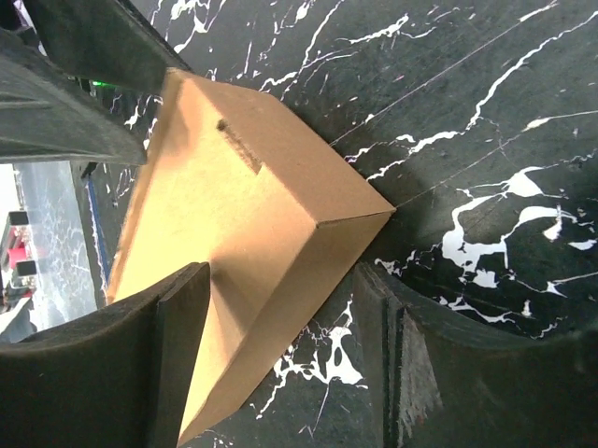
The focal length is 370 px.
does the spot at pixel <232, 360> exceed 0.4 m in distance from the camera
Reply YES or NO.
NO
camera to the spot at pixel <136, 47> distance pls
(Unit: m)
Depth: 0.160 m.
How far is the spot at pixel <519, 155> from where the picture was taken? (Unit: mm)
Somewhere near 118 mm.
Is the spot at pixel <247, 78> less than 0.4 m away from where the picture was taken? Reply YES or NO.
YES
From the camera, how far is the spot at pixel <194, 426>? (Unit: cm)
Depth: 19.2 cm.
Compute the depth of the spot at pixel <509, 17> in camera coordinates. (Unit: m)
0.117 m, roughly.
